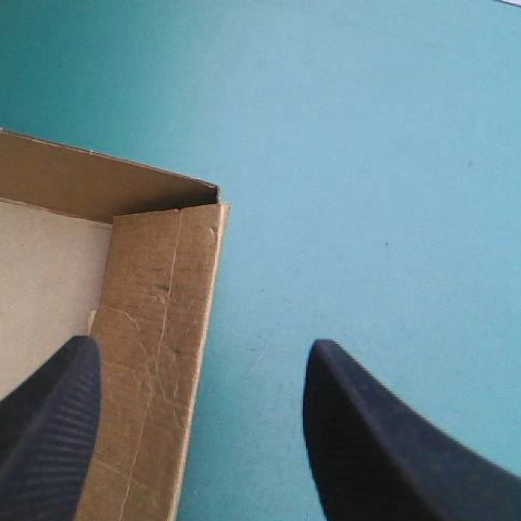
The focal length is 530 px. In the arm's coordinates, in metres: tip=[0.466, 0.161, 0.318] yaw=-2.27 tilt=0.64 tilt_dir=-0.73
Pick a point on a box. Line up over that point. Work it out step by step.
Box: pixel (8, 243)
Going straight down, the gripper lands at: (192, 380)
Gap right in the image ≈ -0.113 m
Gap up in the image ≈ 0.080 m
Image right, in the arm's axes = (cos(yaw), sin(yaw)) = (cos(-2.27), sin(-2.27)) = (-0.644, -0.765)
Image up, in the arm's axes = (-sin(yaw), cos(yaw)) = (0.765, -0.644)
Move = gap right * image right + gap up * image up = -0.113 * (-0.644, -0.765) + 0.080 * (0.765, -0.644) = (0.134, 0.035) m
New position = tip + move = (0.466, 0.161) + (0.134, 0.035) = (0.600, 0.196) m
Length of the move = sqrt(0.134^2 + 0.035^2) = 0.138 m
Already lined up (within 0.02 m)? 0.138 >= 0.02, so no
